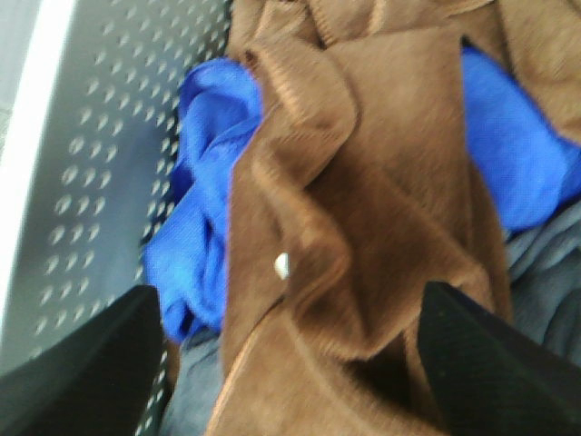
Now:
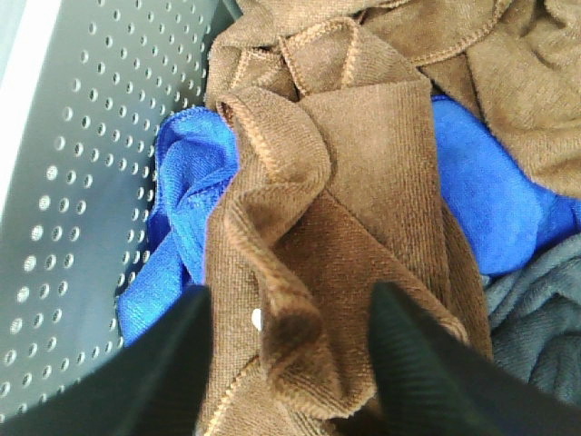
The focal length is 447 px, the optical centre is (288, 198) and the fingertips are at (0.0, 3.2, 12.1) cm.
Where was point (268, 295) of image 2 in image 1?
[297, 231]
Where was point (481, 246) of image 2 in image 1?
[504, 199]
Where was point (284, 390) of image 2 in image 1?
[309, 328]
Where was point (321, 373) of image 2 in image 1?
[345, 314]
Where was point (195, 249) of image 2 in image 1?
[219, 200]
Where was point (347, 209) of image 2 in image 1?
[372, 158]
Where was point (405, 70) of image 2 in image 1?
[435, 17]
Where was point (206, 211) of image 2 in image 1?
[229, 162]
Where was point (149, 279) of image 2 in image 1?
[174, 229]
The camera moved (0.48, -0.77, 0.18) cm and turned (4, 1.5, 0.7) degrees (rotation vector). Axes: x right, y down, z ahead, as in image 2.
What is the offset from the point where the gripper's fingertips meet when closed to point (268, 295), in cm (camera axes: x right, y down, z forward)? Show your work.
Match in image 1: (297, 231)
Lens distortion: small
With the camera's turn undone = (297, 231) rotated by (-4, -1.5, -0.7) degrees = (286, 263)
Shift in y = 263 - 295 = -32 px
Pixels from centre = 263 - 198 = 65 px
Depth = (focal length * move down - pixels from centre * move ahead) / shift = (447 * (-0.77) - 65 * 0.18) / (-32) = (-344.19 - 11.7) / (-32) = -355.89 / (-32) = 11.1 cm
Right of the camera = (x - centre x) * depth / focal length = (268 - 288) * 11.1 / 447 = -0.5 cm
Down from the camera = (y - centre y) * depth / focal length = (295 - 198) * 11.1 / 447 = 2.4 cm
From the fingertips = (right, down, depth) - fingertips = (-0.5, 2.4, 11.1) - (0.0, 3.2, 12.1) = (-0.5, -0.8, -1.0) cm
Would the fingertips close on that exact spot? maybe
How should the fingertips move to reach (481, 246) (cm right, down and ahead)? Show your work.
Match in image 1: (504, 199)
Lens distortion: small
With the camera's turn undone = (504, 199) rotated by (-4, -1.5, -0.7) degrees = (490, 228)
Shift in y = 228 - 246 = -18 px
Pixels from centre = 228 - 198 = 30 px
Depth = (focal length * move down - pixels from centre * move ahead) / shift = (447 * (-0.77) - 30 * 0.18) / (-18) = (-344.19 - 5.4) / (-18) = -349.59 / (-18) = 19.4 cm
Right of the camera = (x - centre x) * depth / focal length = (481 - 288) * 19.4 / 447 = 8.4 cm
Down from the camera = (y - centre y) * depth / focal length = (246 - 198) * 19.4 / 447 = 2.1 cm
From the fingertips = (right, down, depth) - fingertips = (8.4, 2.1, 19.4) - (0.0, 3.2, 12.1) = (8.4, -1.1, 7.3) cm
Would the fingertips close on that exact spot? no
